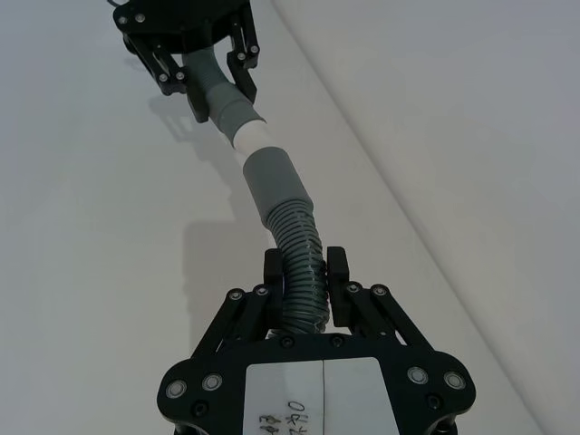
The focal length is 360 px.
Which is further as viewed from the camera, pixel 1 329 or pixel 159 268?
pixel 159 268

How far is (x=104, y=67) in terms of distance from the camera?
34.6 cm

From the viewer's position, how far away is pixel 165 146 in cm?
32.8

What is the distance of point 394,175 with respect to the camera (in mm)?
432

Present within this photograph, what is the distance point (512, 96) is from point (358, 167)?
0.16 metres

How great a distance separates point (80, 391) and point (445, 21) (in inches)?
16.99

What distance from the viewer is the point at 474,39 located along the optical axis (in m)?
0.33

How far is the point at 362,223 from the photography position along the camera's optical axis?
1.226ft

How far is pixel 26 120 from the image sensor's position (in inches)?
11.46

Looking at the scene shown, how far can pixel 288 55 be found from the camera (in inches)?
18.54

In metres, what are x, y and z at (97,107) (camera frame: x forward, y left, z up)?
(0.321, 0.177, 0.100)

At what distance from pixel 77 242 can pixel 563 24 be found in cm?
40.3

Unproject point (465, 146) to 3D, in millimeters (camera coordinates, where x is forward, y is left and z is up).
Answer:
(360, -176, 72)

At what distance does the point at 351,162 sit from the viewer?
41.3 cm

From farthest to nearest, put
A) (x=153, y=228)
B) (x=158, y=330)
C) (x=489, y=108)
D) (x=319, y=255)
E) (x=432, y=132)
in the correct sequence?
(x=432, y=132) → (x=489, y=108) → (x=153, y=228) → (x=158, y=330) → (x=319, y=255)

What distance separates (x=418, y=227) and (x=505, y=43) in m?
0.20

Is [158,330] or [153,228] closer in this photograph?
[158,330]

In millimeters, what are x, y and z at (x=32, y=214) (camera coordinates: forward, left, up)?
(257, 190, 2)

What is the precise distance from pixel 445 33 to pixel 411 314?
0.28 metres

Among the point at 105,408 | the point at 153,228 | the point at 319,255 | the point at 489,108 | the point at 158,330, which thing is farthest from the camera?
the point at 489,108

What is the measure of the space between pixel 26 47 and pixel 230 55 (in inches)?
8.39

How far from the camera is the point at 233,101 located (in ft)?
0.78

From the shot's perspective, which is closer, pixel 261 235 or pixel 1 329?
pixel 1 329
